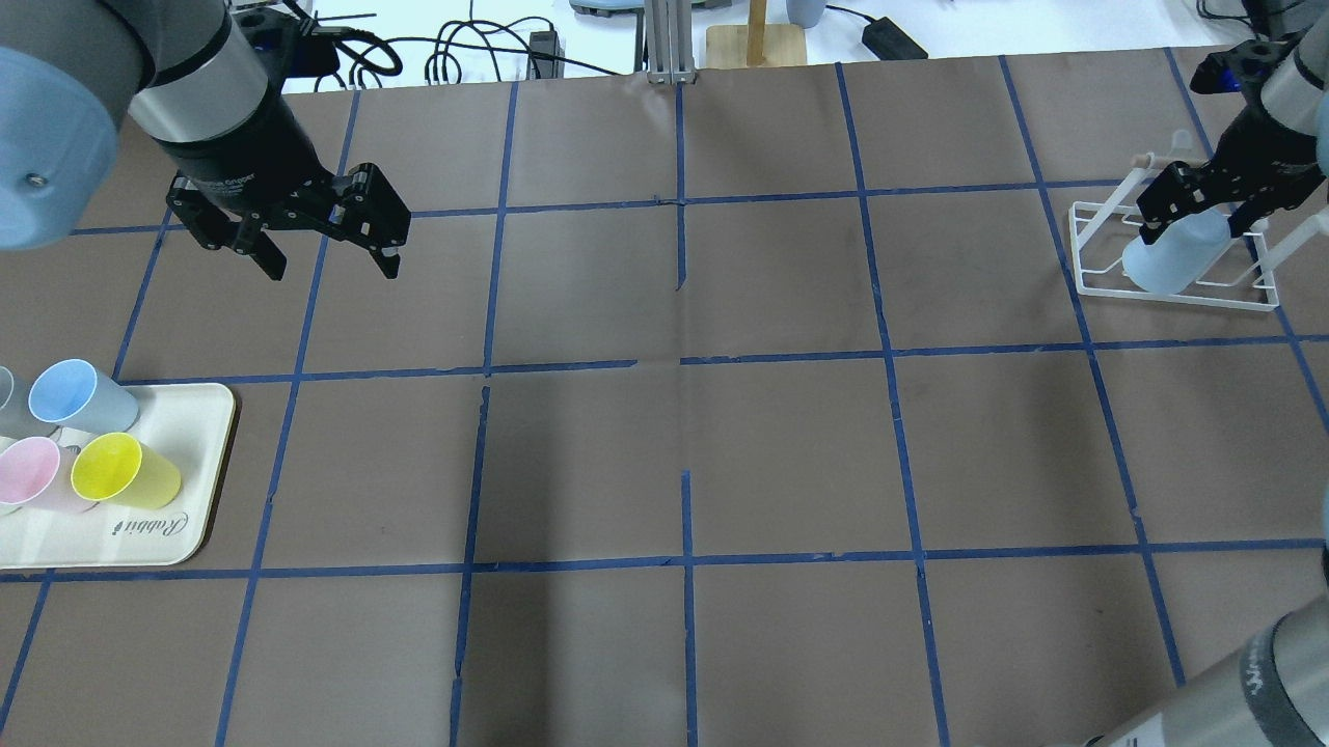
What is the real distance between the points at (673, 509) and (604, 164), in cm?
49.9
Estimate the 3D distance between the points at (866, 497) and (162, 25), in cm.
71.6
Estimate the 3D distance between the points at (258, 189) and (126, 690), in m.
0.639
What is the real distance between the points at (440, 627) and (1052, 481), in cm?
68.3
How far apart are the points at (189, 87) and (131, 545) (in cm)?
67.2
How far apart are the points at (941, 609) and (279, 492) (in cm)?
74.6
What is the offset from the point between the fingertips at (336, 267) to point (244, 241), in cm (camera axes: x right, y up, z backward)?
-4.4, 1.2, 5.0
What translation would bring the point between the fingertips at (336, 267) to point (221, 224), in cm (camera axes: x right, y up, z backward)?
-6.4, 2.5, 4.4
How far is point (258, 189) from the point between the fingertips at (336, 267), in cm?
13.3
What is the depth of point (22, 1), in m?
0.275
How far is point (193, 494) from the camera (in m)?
0.842
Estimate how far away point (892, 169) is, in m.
0.985
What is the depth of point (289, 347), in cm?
92.0
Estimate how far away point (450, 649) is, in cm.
76.3
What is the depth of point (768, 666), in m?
0.740
